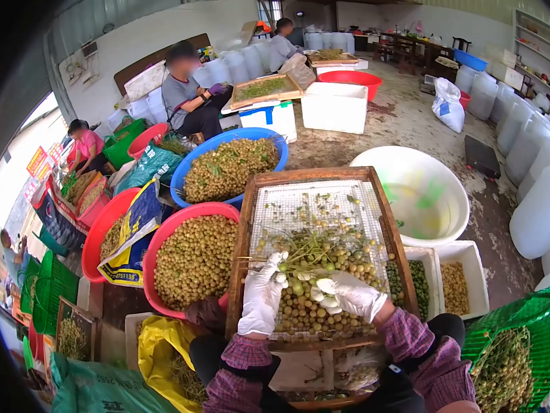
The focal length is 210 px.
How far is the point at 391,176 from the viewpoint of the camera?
893 mm

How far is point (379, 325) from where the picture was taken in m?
0.285

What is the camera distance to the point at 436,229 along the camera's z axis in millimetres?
668

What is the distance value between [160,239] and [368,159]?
38.90 inches

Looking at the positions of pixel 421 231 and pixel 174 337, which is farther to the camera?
pixel 421 231

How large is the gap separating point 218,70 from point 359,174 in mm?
2081

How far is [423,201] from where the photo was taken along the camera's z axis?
30.28 inches

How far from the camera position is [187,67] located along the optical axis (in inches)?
44.61

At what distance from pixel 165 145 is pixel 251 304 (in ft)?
4.155

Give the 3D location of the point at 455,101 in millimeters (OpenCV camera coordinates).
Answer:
(1119, -717, 851)

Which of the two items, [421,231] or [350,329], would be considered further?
[421,231]

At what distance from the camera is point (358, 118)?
3.710 feet

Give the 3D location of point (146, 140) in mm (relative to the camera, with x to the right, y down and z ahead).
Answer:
(-955, -486, 1286)

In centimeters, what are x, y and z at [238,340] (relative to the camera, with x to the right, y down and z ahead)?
(-6.6, 21.3, 28.9)

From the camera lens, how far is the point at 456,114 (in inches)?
34.76

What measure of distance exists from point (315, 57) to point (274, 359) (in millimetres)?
2203

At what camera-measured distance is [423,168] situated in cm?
77.5

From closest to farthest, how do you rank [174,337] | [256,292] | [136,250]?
[256,292]
[174,337]
[136,250]

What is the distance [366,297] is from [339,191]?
1.317ft

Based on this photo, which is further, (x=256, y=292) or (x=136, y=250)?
(x=136, y=250)

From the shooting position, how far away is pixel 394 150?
87.0cm

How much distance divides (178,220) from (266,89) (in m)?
0.934

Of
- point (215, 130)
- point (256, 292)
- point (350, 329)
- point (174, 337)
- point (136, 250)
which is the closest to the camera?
point (256, 292)
